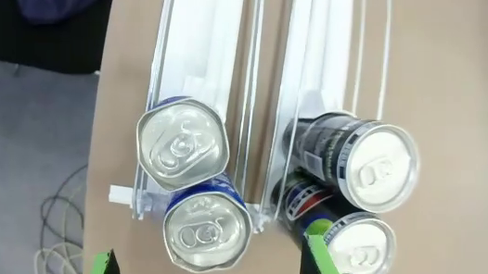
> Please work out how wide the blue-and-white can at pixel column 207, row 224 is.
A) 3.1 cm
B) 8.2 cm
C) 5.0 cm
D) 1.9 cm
C) 5.0 cm
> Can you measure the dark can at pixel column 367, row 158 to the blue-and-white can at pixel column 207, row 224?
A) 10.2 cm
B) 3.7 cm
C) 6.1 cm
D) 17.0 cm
A) 10.2 cm
